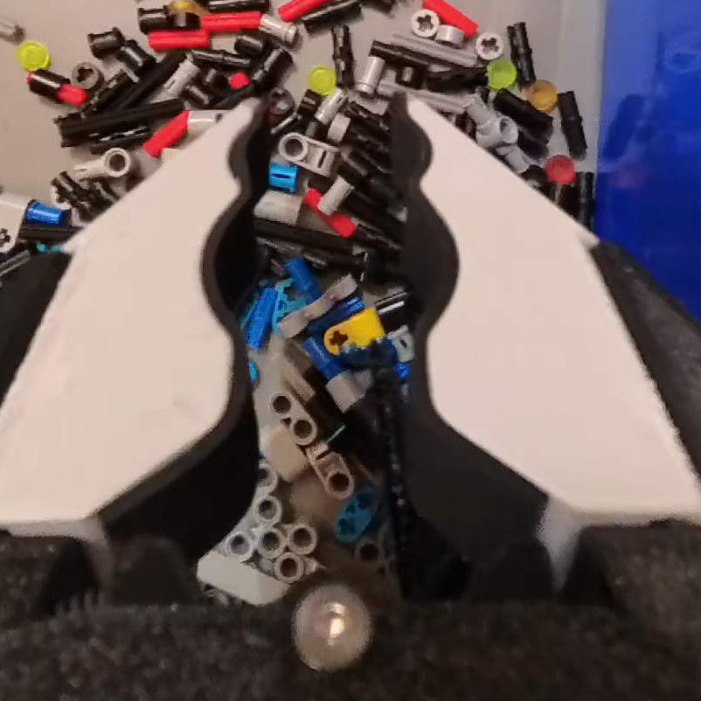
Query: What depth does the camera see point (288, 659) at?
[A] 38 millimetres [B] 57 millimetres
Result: B
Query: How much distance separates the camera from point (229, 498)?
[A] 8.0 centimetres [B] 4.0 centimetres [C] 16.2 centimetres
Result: A
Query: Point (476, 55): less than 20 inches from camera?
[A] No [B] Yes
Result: B
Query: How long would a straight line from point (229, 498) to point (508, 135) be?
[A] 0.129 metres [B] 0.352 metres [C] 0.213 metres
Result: A
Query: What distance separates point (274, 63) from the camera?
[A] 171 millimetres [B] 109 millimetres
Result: A
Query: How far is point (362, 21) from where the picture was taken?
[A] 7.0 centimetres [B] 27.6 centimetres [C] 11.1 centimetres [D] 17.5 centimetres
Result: D
